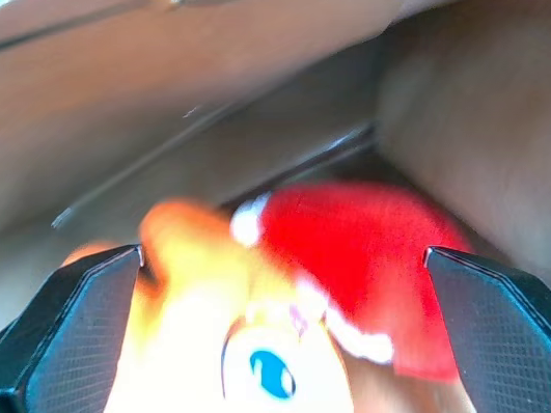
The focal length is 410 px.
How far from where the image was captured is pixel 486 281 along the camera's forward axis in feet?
0.27

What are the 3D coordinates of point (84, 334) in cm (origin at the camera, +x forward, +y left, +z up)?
(7.1, 3.4, -2.3)

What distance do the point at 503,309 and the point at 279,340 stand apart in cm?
9.4

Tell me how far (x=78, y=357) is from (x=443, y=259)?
84 mm

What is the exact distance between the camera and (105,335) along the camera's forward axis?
0.266 ft

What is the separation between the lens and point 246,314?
0.16 metres

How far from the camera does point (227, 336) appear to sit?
153 mm

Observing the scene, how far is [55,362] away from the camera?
0.203 feet

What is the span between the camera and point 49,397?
6.0 cm

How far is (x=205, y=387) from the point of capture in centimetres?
14.3

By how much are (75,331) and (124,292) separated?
26mm

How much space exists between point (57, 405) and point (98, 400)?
0.050ft

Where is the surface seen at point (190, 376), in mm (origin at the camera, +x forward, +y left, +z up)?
(145, 31, -61)

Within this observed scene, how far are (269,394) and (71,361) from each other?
0.311 ft

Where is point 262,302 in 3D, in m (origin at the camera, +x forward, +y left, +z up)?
(0.163, 0.005, -0.038)

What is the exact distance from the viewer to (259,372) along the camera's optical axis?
14.9cm

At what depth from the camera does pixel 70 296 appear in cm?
7.0
